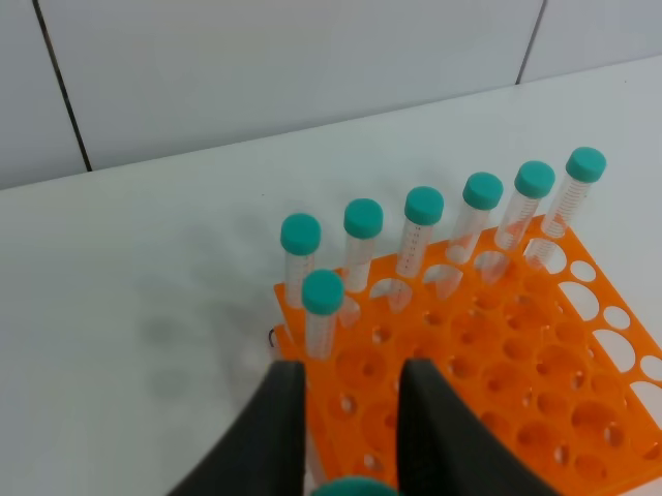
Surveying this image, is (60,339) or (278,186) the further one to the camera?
(278,186)

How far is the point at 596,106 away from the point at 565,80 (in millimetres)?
44

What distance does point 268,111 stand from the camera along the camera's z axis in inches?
20.78

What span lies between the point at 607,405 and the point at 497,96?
33.2 centimetres

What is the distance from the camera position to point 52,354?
0.40 m

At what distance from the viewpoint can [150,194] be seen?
488mm

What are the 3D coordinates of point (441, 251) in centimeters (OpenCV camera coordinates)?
(7.0, 0.5, 40.4)

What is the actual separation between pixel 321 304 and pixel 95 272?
0.700 ft

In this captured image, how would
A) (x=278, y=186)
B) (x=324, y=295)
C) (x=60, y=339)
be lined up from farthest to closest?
(x=278, y=186), (x=60, y=339), (x=324, y=295)

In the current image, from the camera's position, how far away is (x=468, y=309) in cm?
39.6

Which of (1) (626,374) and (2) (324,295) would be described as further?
(1) (626,374)

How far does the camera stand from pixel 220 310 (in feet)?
1.40

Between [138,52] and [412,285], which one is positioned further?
[138,52]

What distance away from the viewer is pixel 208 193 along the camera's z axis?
493mm

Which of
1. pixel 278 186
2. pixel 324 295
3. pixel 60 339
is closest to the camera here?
pixel 324 295

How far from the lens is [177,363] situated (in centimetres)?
40.1

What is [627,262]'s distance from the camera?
18.91 inches

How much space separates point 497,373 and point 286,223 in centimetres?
15.8

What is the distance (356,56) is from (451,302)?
23.1 cm

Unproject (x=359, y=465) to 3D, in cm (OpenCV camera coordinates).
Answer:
(1.4, 11.3, 32.4)

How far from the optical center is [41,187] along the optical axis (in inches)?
19.08

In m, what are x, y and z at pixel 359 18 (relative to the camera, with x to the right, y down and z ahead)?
(0.022, -0.176, 0.490)

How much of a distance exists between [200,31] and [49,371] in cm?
25.0
